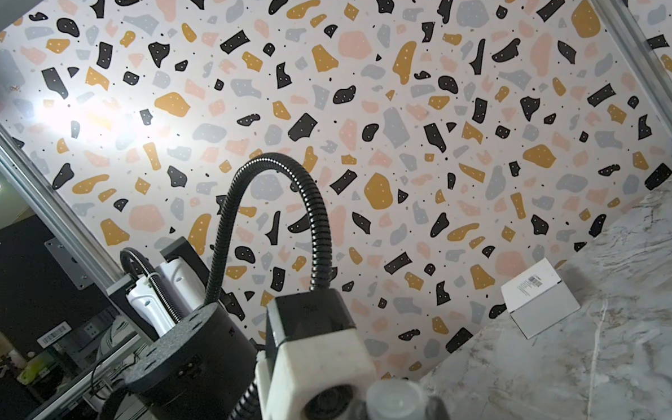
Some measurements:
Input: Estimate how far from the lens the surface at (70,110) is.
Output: 78.2 centimetres.
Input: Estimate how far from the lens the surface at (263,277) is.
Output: 77.4 centimetres.
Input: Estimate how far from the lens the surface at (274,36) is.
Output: 73.4 centimetres.
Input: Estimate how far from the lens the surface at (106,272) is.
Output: 77.7 centimetres.
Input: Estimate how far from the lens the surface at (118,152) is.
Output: 77.9 centimetres.
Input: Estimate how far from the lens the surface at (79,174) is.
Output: 78.7 centimetres.
